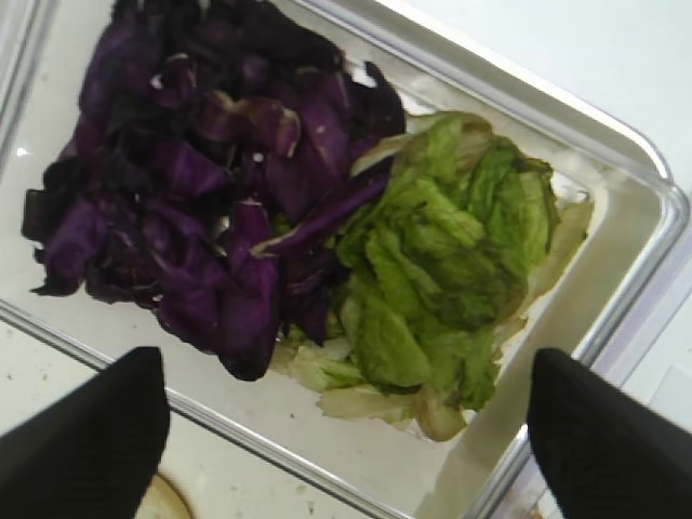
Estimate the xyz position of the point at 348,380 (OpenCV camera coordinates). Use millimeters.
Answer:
(0, 52, 202)

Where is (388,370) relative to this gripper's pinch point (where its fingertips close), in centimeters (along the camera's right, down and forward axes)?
(1.2, 0.6, 4.2)

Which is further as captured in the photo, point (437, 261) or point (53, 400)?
point (53, 400)

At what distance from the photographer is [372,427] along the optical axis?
0.223m

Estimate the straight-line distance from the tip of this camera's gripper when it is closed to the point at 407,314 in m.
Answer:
0.050

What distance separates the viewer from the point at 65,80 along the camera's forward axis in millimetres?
207

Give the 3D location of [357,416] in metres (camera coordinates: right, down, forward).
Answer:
(0.003, 0.065, 0.198)

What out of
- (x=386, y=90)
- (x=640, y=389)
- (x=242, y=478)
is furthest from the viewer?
(x=242, y=478)

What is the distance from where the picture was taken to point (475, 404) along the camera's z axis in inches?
7.77

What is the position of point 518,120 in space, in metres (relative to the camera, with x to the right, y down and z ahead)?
(0.058, -0.042, 0.180)

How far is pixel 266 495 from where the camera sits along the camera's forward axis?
233 millimetres

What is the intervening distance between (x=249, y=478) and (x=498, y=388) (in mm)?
115

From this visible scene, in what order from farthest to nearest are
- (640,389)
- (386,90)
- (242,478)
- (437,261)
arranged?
(242,478)
(640,389)
(386,90)
(437,261)

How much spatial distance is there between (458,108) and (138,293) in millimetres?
133

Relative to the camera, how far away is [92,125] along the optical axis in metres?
0.178

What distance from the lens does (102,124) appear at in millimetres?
177

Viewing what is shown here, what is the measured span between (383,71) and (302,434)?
15.1cm

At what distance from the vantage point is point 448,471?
223 mm

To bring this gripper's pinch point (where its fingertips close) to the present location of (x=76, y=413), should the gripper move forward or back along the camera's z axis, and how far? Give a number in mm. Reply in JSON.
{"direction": "back", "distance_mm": 32}

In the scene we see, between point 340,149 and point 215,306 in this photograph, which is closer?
point 340,149

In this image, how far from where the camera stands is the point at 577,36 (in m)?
0.188

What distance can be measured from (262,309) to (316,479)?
0.085 m

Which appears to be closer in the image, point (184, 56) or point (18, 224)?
point (184, 56)

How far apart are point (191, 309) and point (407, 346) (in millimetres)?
86

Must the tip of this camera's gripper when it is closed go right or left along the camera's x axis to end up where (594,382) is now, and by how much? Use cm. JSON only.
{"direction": "right", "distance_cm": 4.6}

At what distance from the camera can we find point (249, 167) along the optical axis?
0.627 ft

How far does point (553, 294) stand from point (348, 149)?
9.6 cm
